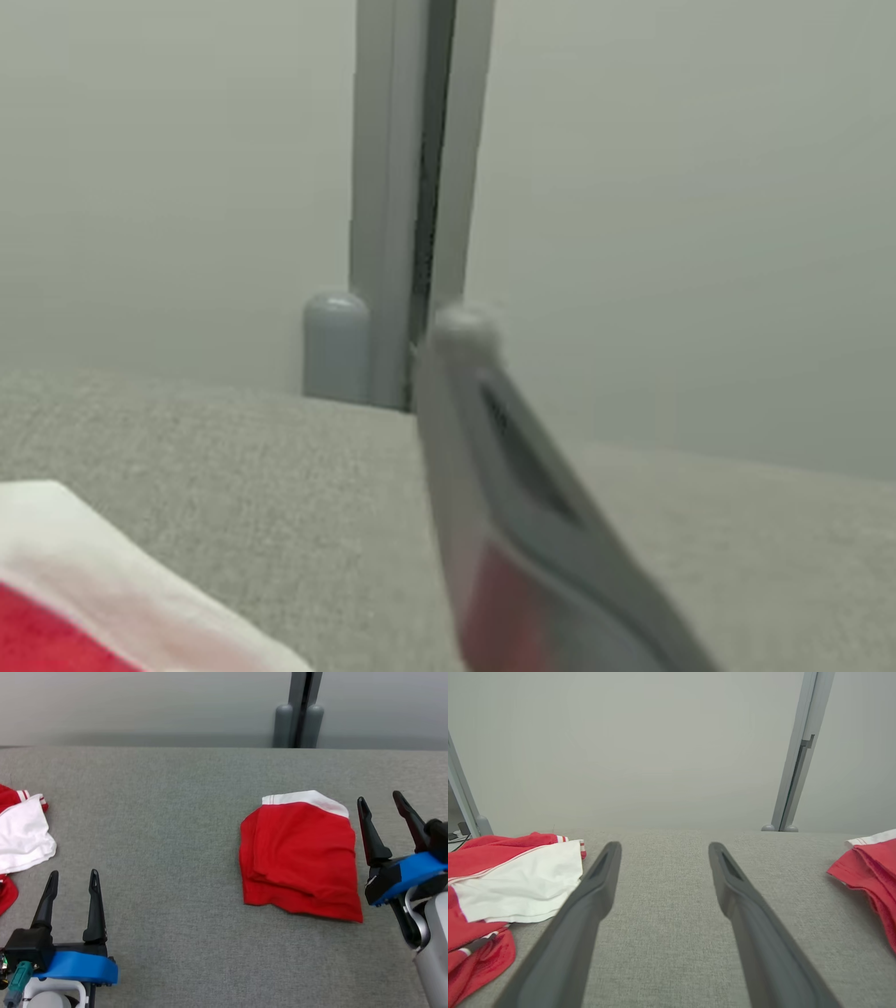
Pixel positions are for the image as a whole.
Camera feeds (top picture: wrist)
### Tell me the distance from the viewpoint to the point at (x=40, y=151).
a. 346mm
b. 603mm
b.

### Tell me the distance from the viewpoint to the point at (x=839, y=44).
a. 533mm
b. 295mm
a.

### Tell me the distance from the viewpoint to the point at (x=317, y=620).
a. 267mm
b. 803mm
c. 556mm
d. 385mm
a.

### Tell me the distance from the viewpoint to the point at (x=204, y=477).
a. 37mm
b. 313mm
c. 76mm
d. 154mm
b.

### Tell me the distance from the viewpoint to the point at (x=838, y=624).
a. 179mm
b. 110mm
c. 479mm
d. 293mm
d.

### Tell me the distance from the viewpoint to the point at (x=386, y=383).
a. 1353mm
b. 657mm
b.

